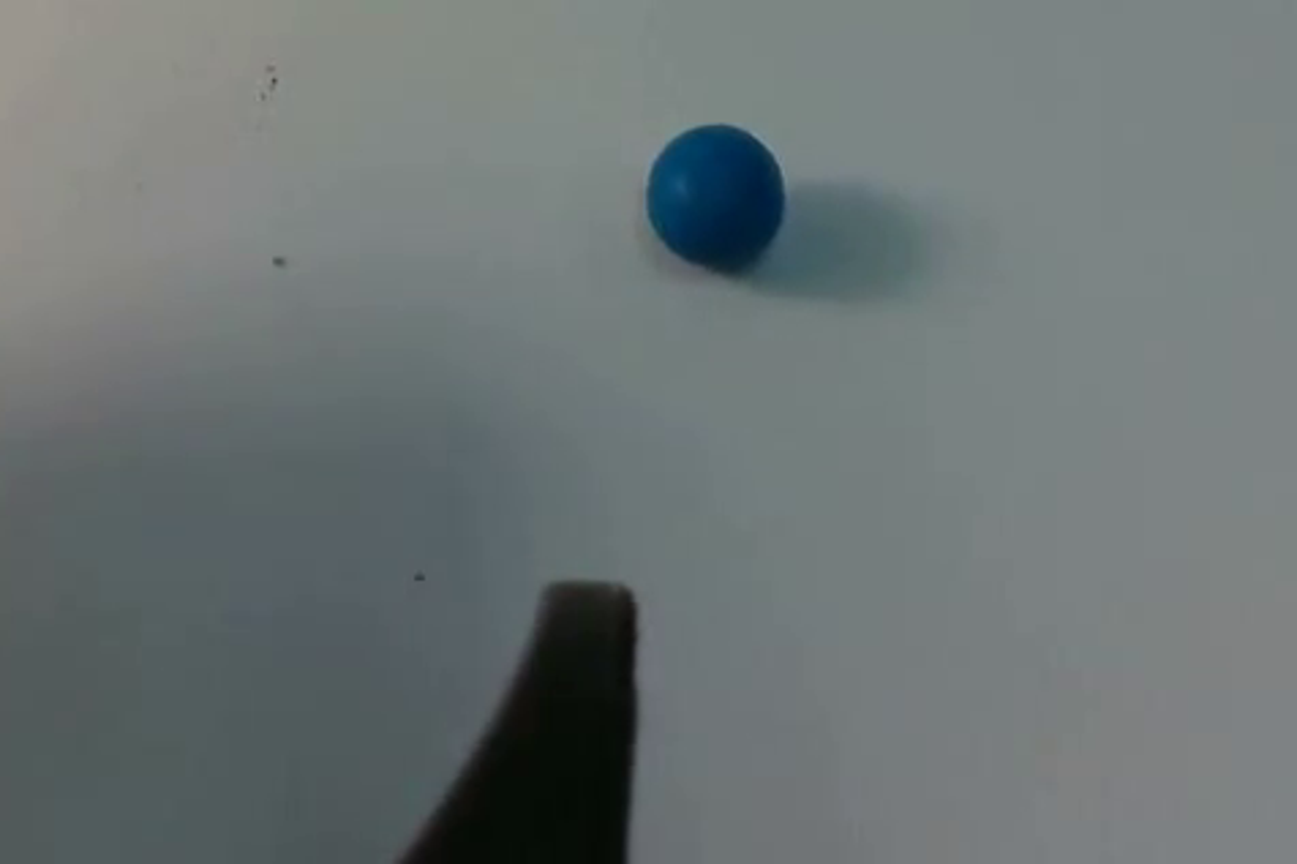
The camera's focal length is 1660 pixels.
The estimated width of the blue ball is 41 mm.
